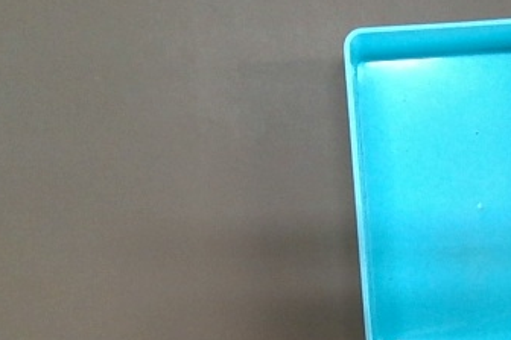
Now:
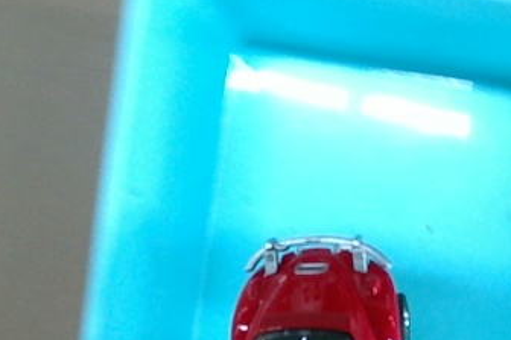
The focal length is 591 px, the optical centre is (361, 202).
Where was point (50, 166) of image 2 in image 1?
[279, 149]
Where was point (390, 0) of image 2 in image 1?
[452, 33]
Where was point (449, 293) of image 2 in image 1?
[499, 165]
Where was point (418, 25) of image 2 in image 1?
[463, 37]
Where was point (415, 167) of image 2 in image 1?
[468, 105]
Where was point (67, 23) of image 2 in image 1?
[270, 72]
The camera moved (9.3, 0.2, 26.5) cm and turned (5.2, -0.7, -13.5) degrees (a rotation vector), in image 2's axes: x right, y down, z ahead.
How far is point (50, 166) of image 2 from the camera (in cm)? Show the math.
Same point in image 1: (279, 149)
Lens distortion: small
With the camera's turn undone = (279, 149) rotated by (-5.2, 0.7, 13.5) degrees = (295, 186)
Parallax in x = 295 - 50 = 245 px
Pixels from centre = 295 - 361 = -66 px
Depth = (focal length × move right - pixels from centre × move ahead) / parallax = (591 × 9.3 - (-66) × 26.5) / 245 = (5496.3 - (-1749)) / 245 = 7245.3 / 245 = 29.6 cm
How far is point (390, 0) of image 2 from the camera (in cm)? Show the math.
Same point in image 1: (452, 33)
Lens distortion: small
With the camera's turn undone = (452, 33) rotated by (-5.2, 0.7, 13.5) degrees = (488, 115)
Parallax in y = 115 - 0 = 115 px
Pixels from centre = 115 - 202 = -87 px
Depth = (focal length × move down - pixels from centre × move ahead) / parallax = (591 × 0.2 - (-87) × 26.5) / 115 = (118.2 - (-2305.5)) / 115 = 2423.7 / 115 = 21.1 cm
